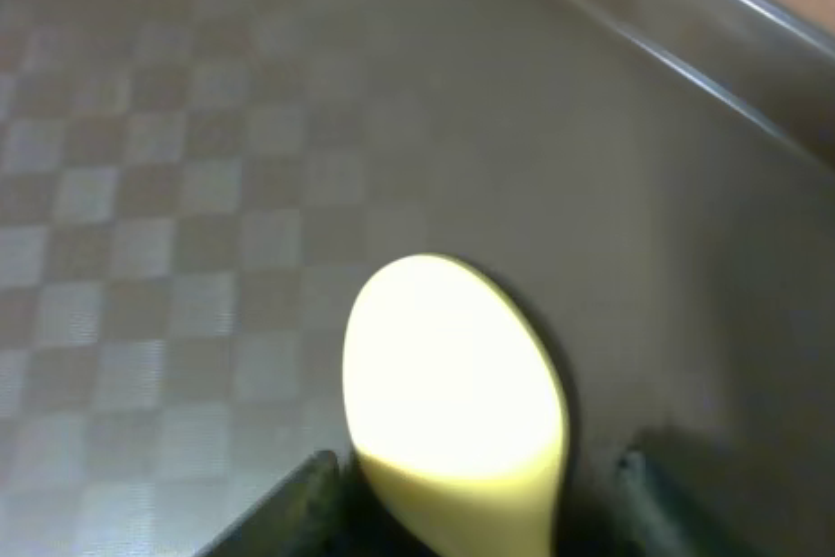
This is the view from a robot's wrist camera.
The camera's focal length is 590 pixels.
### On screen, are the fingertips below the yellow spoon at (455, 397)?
yes

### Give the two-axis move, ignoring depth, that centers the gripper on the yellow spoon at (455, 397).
left by 2 millimeters, up by 13 millimeters

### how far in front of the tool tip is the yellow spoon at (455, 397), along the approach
about 10 millimeters

